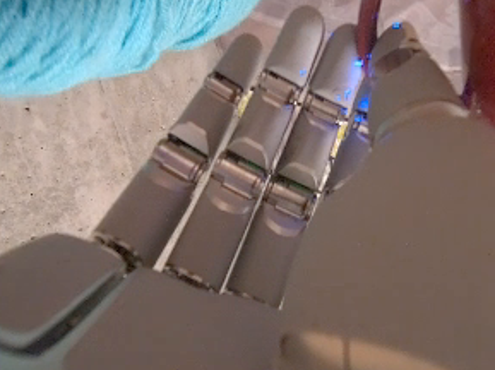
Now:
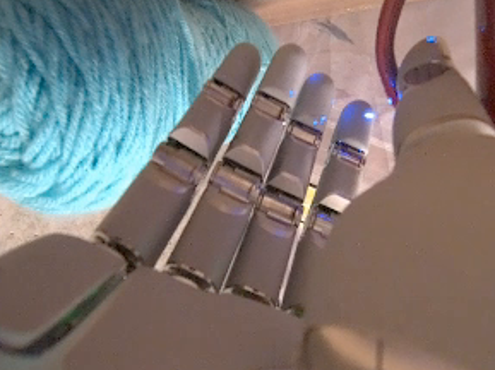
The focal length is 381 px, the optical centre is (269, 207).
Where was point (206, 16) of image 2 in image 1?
out of view
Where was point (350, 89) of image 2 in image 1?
out of view
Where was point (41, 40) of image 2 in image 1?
out of view
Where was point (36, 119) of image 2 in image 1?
out of view
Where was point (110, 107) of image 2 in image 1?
out of view
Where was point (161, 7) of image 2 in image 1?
out of view
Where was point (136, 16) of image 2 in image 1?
out of view
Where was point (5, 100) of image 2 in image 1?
out of view
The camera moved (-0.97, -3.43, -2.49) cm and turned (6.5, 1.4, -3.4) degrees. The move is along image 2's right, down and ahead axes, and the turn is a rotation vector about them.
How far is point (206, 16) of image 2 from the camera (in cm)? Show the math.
Match in image 1: out of view, so can't triangulate
Depth ≈ 22.7 cm
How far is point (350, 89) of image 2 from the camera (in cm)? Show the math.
Match in image 1: out of view, so can't triangulate
Depth ≈ 53.3 cm
